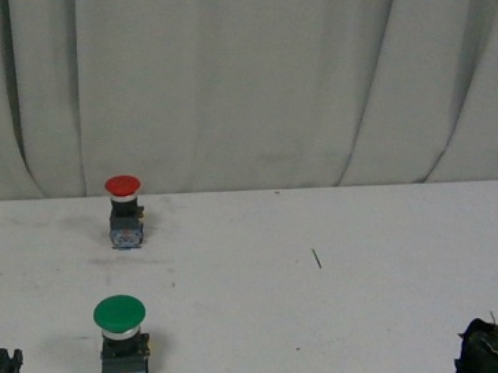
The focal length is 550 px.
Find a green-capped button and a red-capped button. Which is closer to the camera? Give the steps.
Green-capped button: pixel (118, 314), depth ≈ 40.1 cm
Red-capped button: pixel (121, 187), depth ≈ 58.3 cm
Compare the depths: 40.1 < 58.3
Answer: green-capped button
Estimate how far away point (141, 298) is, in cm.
53.6
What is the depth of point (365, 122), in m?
0.652
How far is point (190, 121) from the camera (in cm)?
65.2
